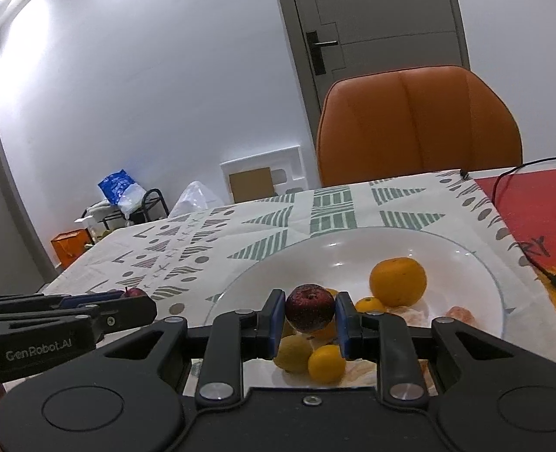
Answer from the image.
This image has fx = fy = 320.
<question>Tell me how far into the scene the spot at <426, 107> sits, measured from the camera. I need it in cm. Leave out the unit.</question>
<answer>65.8</answer>
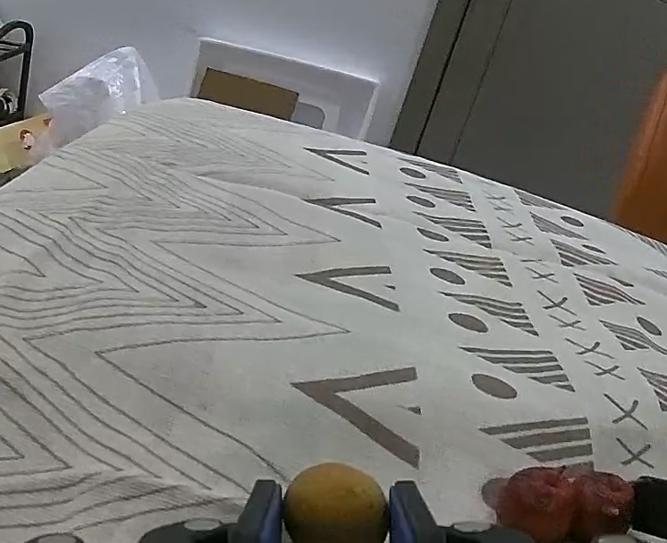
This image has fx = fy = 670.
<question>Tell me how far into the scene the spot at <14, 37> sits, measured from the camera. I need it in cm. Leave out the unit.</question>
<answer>156.3</answer>
